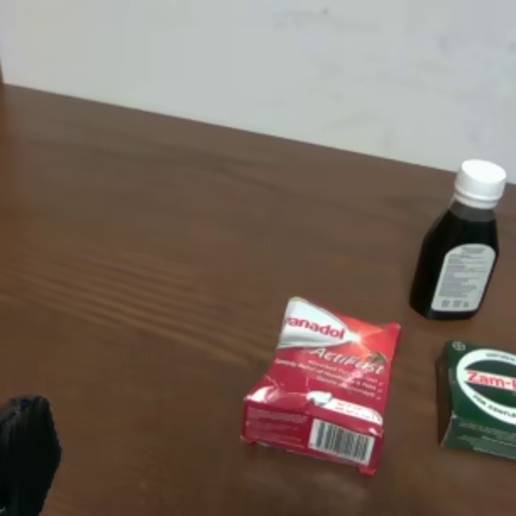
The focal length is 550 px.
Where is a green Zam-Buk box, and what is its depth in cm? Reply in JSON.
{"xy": [499, 410], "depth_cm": 28.7}
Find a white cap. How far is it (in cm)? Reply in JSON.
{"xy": [481, 176], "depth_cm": 33.5}
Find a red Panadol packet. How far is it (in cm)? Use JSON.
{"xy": [317, 401], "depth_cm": 26.7}
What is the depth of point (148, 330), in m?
0.35
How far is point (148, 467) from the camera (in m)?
0.27
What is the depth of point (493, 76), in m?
0.55
